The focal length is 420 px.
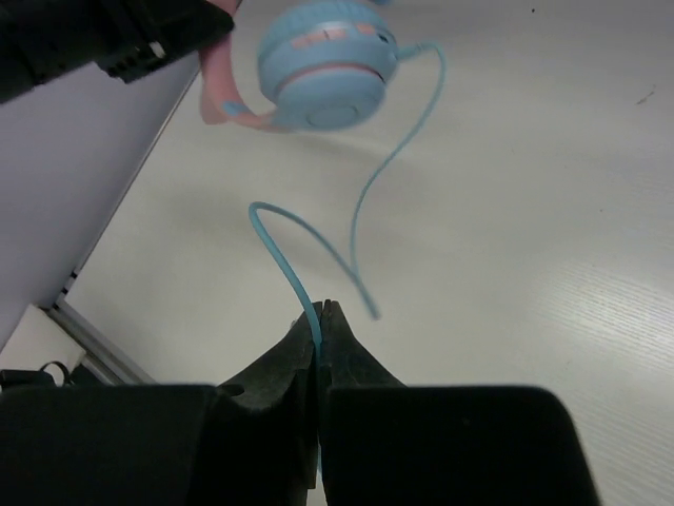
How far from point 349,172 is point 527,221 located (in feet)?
0.705

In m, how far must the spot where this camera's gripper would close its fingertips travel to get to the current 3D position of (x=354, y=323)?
0.303

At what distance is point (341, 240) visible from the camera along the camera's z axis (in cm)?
48.7

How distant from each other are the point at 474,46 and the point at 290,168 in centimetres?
27.2

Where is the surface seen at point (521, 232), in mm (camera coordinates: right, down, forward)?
(179, -23, 405)

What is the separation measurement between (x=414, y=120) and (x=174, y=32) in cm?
29.4

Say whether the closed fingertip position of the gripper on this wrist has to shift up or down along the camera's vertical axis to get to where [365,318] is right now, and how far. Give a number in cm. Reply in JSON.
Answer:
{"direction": "down", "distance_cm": 4.7}

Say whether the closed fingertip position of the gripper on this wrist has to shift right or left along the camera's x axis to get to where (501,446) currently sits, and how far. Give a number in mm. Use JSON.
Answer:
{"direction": "right", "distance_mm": 17}

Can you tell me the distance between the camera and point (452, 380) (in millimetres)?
388

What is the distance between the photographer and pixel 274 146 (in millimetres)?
582

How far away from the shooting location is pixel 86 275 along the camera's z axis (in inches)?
26.09

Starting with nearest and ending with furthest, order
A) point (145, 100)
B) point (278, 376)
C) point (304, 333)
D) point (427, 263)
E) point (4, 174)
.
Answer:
1. point (278, 376)
2. point (304, 333)
3. point (427, 263)
4. point (4, 174)
5. point (145, 100)

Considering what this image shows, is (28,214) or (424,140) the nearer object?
(424,140)

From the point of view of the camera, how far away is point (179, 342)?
53.8 cm

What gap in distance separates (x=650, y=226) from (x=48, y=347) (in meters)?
0.789

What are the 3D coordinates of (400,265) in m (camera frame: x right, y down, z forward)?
(0.066, 0.010, 0.447)

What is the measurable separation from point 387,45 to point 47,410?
0.250 m

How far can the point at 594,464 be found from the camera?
324 millimetres

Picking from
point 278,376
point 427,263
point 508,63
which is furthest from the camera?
point 508,63

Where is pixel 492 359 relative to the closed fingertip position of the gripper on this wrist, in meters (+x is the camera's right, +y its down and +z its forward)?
(0.146, 0.076, 0.230)

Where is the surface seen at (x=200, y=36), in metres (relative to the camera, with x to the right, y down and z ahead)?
(-0.105, -0.166, 0.312)

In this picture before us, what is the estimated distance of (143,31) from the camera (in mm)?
270

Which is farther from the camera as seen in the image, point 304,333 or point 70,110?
point 70,110

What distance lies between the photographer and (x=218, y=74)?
33.9cm

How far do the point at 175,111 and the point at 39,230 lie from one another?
296mm

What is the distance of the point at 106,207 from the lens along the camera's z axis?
0.728m
